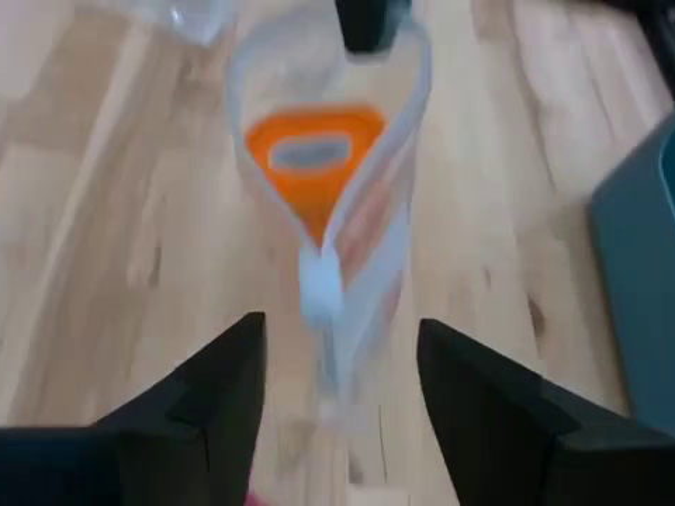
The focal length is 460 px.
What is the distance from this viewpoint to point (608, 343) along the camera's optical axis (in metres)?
0.333

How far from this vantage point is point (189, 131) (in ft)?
1.016

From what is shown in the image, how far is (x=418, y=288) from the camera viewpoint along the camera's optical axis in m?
0.307

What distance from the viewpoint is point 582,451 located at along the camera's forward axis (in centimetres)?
5.6

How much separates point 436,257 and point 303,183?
20.1 centimetres

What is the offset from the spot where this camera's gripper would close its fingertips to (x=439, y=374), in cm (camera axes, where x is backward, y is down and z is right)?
(1.6, 0.5, 1.8)

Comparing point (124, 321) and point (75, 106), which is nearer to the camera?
point (124, 321)

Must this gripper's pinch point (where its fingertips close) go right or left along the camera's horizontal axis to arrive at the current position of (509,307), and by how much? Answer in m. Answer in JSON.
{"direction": "right", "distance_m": 0.116}

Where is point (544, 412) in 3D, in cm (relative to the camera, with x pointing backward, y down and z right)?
(-6.6, 2.3, 2.9)

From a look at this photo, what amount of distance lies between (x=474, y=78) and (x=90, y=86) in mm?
324

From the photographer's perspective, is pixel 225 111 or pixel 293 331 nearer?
pixel 293 331

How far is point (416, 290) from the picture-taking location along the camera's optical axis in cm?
30.6

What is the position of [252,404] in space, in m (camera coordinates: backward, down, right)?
(-0.086, 0.029, -0.016)

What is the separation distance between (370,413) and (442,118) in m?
0.252

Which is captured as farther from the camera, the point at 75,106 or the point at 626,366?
the point at 626,366

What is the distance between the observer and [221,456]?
6.5cm

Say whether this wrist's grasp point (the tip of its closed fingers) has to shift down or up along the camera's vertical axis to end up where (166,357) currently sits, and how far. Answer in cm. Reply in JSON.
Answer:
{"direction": "down", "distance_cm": 3.8}

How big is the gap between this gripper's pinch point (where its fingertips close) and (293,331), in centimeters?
16.3

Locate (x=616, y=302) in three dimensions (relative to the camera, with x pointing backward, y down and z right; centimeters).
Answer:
(-33.5, 3.5, 19.6)

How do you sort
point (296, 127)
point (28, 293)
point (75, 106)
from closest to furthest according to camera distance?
point (296, 127), point (28, 293), point (75, 106)

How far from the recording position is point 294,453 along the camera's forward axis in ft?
0.781

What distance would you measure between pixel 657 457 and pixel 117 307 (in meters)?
0.249

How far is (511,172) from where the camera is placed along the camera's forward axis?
38.5 cm

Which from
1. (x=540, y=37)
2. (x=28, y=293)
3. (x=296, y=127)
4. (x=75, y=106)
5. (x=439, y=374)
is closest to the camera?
(x=439, y=374)

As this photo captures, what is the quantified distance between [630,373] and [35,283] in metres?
0.371

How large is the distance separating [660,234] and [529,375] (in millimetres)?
284

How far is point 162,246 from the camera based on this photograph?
26.7 cm
